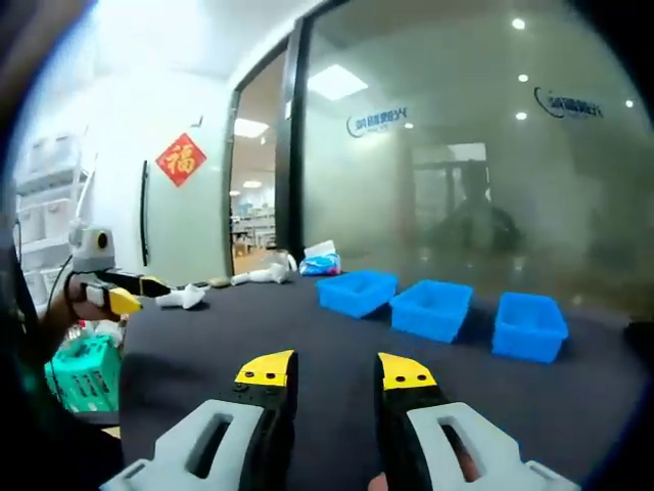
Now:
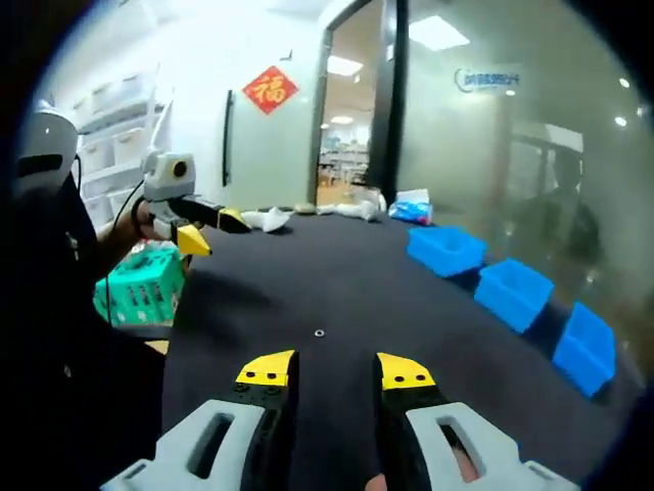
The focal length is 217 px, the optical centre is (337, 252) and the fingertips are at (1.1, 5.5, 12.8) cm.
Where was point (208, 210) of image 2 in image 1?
[131, 278]
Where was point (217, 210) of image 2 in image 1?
[138, 277]
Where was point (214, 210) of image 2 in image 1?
[135, 278]
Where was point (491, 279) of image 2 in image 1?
[405, 306]
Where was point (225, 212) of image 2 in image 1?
[146, 278]
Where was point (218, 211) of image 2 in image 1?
[139, 278]
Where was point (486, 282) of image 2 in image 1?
[401, 310]
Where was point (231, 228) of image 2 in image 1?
[153, 293]
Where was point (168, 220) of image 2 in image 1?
[99, 286]
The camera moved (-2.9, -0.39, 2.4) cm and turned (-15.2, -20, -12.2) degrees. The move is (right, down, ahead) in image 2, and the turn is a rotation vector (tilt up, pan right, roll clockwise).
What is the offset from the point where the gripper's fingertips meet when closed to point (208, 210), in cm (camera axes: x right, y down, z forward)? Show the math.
Same point in image 1: (131, 278)
Lens distortion: too large to triangulate
Depth by eye ≈ 25.4 cm
Right of the camera ≈ -17.5 cm
Down from the camera ≈ -5.7 cm
Offset = (right, down, depth) − fingertips = (-17.5, -5.7, 25.4) − (1.1, 5.5, 12.8) = (-18.6, -11.2, 12.6) cm
Would closing now pinch that exact spot? no
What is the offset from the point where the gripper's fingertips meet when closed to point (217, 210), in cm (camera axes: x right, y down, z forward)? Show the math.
Same point in image 1: (138, 277)
Lens distortion: too large to triangulate
Depth by eye ≈ 25.2 cm
Right of the camera ≈ -16.0 cm
Down from the camera ≈ -5.6 cm
Offset = (right, down, depth) − fingertips = (-16.0, -5.6, 25.2) − (1.1, 5.5, 12.8) = (-17.1, -11.1, 12.4) cm
Would closing now pinch that exact spot? no
